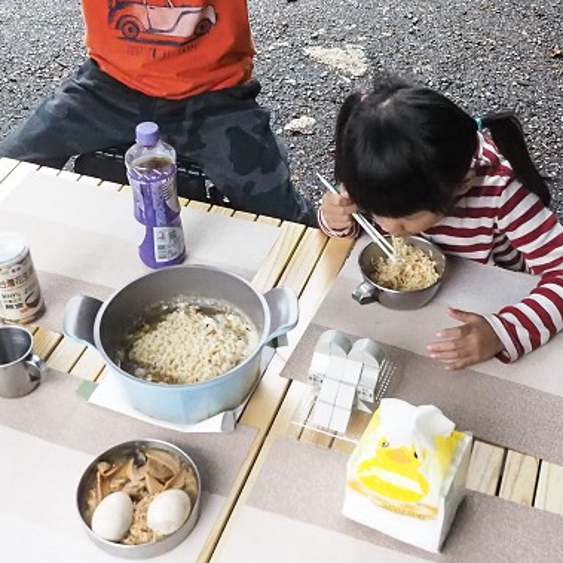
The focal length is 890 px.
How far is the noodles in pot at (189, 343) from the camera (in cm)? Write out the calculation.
Endpoints: (124, 341), (258, 341)
Real size ≈ 20.5 cm
Size in pixels = 258 − 124 = 134 px
Distance from the camera = focal length × real size ÷ size in pixels = 890 × 20.5 ÷ 134 = 136.2 cm
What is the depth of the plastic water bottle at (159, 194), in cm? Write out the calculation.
Endpoints: (145, 121), (168, 267)
Real size ≈ 26.3 cm
Size in pixels = √((168 − 145)² + (267 − 121)²) = 148 px
Distance from the camera = focal length × real size ÷ size in pixels = 890 × 26.3 ÷ 148 = 158.2 cm
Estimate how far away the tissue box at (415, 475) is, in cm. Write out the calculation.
Endpoints: (437, 407), (383, 534)
Real size ≈ 17.5 cm
Size in pixels = √((437 − 383)² + (534 − 407)²) = 138 px
Distance from the camera = focal length × real size ÷ size in pixels = 890 × 17.5 ÷ 138 = 112.9 cm
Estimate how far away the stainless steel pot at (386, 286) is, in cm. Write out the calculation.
Endpoints: (358, 264), (447, 264)
Real size ≈ 15.3 cm
Size in pixels = 447 − 358 = 89 px
Distance from the camera = focal length × real size ÷ size in pixels = 890 × 15.3 ÷ 89 = 153.0 cm
